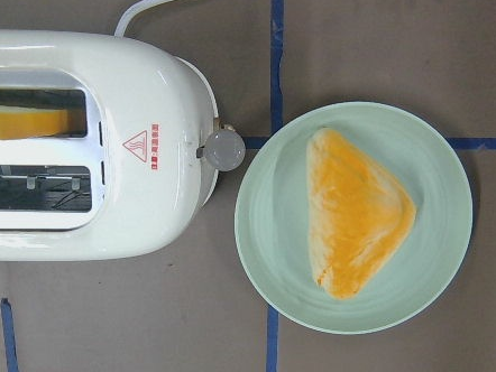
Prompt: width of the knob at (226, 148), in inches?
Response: 1.0 in

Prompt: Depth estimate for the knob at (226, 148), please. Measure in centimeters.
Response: 30.7 cm

